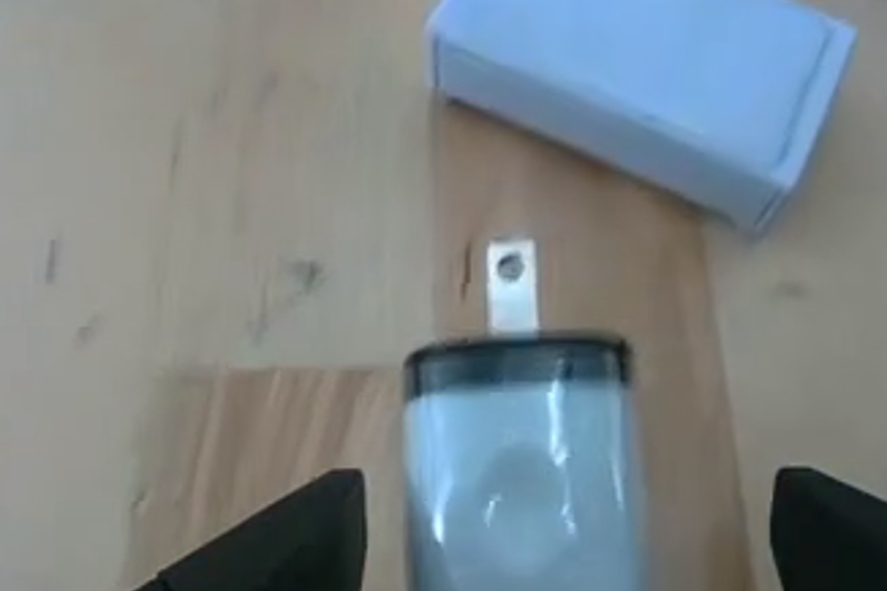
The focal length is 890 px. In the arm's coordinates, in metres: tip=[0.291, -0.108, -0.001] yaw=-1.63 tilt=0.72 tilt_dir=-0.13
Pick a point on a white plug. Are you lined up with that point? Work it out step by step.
White plug: at (523, 494)
Spot straight below the gripper: (579, 500)
Error right in the picture: about -0.008 m
Error up in the picture: about -0.001 m
Picture right, in the arm's axes = (cos(yaw), sin(yaw)) = (cos(-1.63), sin(-1.63)) = (-0.059, -0.998)
Picture up, in the arm's axes = (-sin(yaw), cos(yaw)) = (0.998, -0.059)
Move = error right * picture right + error up * picture up = -0.008 * (-0.059, -0.998) + (-0.001) * (0.998, -0.059) = (-0.001, 0.008) m
Goal = tip + move = (0.291, -0.108) + (-0.001, 0.008) = (0.290, -0.100) m
Distance to move = sqrt((-0.001)^2 + 0.008^2) = 0.008 m
Lined up (within 0.02 m)? 0.008 < 0.02, so yes
